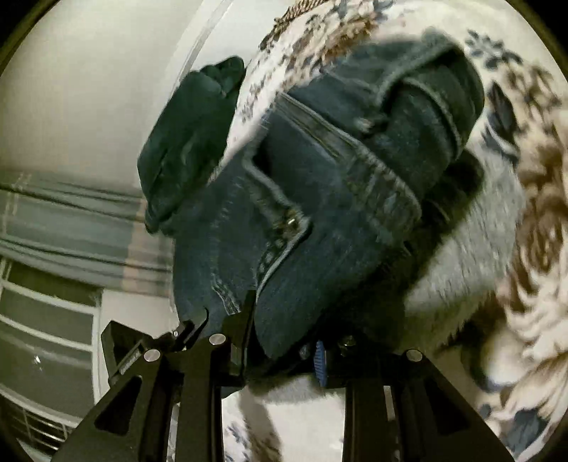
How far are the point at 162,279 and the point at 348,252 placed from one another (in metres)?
1.42

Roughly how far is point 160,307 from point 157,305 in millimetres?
26

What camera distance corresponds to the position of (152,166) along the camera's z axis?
906 mm

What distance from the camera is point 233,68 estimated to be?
2.559ft

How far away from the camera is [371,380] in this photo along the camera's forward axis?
0.187ft

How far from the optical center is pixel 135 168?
136.2cm

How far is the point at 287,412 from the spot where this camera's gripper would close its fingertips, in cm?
23.4

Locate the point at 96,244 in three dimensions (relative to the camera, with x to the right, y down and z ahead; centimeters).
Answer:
(-124.9, 3.9, 110.0)

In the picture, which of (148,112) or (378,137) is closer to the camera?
(378,137)

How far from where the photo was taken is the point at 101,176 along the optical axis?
127.9cm

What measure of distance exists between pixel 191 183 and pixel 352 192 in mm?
776

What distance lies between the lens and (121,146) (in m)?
1.17

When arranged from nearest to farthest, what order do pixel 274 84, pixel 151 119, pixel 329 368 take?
pixel 329 368
pixel 274 84
pixel 151 119

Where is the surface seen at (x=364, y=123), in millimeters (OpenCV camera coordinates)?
(38, -52, 85)

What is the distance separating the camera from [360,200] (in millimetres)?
83

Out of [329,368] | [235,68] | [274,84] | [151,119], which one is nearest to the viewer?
[329,368]

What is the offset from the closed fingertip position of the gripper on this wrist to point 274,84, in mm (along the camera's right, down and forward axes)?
(-18, -437, 338)

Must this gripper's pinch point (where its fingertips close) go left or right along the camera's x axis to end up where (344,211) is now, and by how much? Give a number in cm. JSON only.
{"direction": "right", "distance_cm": 2.5}

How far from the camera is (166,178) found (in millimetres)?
822

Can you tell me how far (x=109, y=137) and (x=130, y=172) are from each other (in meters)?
0.37

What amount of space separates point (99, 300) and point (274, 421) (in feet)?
4.61

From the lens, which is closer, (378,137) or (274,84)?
(378,137)

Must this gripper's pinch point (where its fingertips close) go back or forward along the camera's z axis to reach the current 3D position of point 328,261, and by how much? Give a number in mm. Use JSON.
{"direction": "back", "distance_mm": 41}

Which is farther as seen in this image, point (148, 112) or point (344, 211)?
point (148, 112)

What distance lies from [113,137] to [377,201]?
1.73 metres

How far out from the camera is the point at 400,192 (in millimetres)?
77

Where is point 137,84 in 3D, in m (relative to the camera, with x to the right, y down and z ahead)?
(-0.878, -0.946, 0.877)
